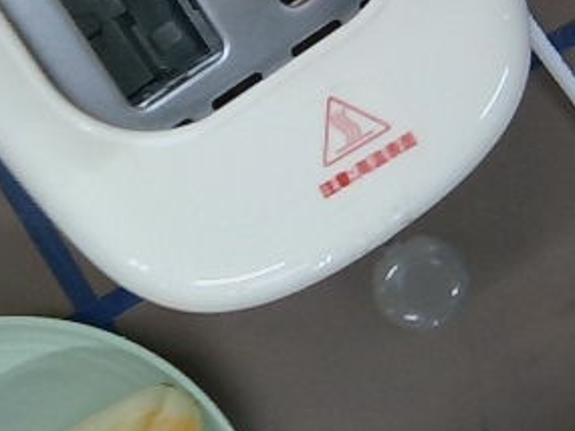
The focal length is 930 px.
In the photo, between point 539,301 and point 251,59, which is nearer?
point 251,59

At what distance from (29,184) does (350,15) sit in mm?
84

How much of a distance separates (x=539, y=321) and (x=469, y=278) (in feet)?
0.119

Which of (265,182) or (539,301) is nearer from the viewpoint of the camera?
(265,182)

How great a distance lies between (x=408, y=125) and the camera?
0.708 ft

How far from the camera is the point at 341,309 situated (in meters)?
0.385

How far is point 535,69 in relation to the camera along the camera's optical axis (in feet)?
1.247

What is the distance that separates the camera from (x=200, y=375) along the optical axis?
38.1 centimetres

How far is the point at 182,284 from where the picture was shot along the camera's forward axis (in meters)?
0.218

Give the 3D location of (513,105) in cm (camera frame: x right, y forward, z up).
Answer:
(5.4, 22.2, 2.6)

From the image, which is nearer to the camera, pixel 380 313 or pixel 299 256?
pixel 299 256

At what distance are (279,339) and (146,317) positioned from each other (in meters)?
0.055

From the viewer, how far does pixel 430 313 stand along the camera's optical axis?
0.390 meters

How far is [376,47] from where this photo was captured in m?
0.213

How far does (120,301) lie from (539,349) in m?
0.176

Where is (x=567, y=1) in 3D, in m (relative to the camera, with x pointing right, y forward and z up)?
(0.114, 0.377, 0.087)

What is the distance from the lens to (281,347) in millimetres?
384

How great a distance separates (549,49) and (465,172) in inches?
6.87

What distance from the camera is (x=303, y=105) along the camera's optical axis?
212 mm

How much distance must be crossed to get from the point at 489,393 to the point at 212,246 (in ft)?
0.724

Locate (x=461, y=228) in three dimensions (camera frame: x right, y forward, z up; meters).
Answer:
(0.071, 0.386, -0.005)
